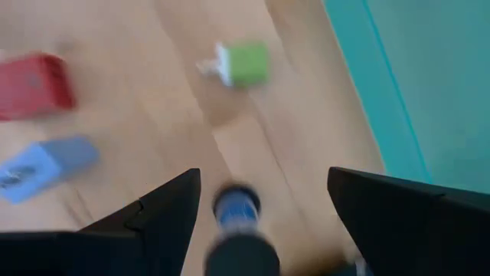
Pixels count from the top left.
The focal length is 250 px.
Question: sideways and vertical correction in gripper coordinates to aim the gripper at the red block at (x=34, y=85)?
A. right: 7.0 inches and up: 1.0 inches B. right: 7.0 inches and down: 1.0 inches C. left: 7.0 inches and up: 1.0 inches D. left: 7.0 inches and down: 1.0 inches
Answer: C

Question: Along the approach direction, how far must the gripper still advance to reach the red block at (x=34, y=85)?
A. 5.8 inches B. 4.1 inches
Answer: B

